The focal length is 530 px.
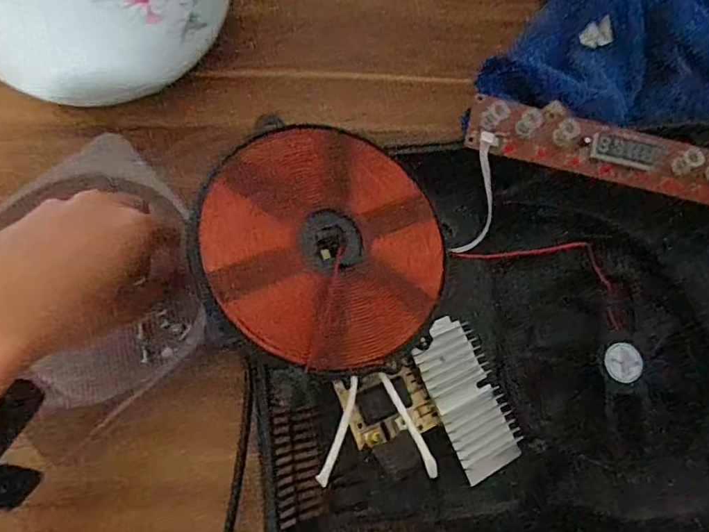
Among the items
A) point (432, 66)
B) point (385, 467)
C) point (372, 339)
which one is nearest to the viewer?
point (372, 339)

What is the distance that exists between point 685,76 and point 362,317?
1.023 feet

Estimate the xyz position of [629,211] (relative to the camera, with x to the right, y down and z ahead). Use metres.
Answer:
(0.187, -0.037, 0.352)

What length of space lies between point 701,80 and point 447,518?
1.197 ft

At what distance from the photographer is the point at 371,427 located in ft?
1.031

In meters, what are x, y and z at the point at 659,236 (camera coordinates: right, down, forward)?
(0.210, -0.020, 0.354)

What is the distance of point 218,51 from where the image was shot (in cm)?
46.5

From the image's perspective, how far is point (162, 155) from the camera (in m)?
0.392

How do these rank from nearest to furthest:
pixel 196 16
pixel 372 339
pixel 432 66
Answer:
pixel 372 339
pixel 196 16
pixel 432 66

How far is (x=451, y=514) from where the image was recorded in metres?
0.340

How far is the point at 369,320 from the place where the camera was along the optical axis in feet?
1.033

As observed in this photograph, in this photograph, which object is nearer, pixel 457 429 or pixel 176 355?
pixel 457 429

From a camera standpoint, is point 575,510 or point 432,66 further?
point 432,66

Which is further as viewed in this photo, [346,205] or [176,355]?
[176,355]

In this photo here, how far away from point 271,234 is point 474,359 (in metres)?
0.157

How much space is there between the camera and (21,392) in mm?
308

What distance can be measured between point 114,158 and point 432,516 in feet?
1.053

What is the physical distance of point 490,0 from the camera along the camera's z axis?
0.463 meters

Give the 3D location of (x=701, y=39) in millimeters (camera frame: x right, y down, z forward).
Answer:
(259, -169, 383)

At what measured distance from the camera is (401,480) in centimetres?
34.4

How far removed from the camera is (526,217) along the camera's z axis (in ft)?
1.185

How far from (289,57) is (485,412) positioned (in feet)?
1.121

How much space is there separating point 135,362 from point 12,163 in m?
0.239
